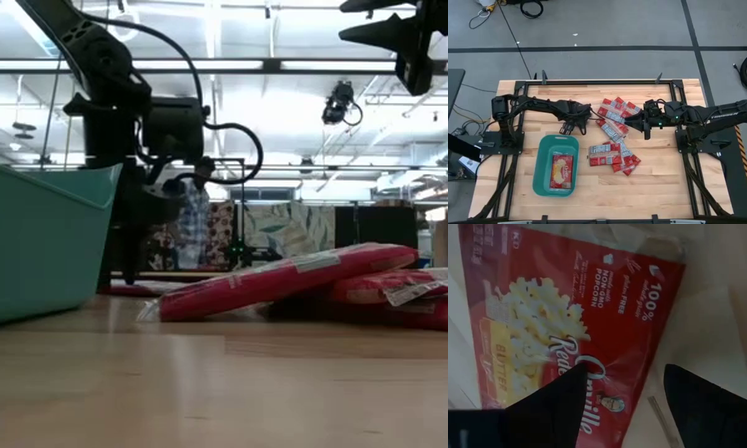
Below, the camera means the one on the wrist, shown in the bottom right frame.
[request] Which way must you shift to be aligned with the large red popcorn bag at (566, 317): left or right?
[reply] left
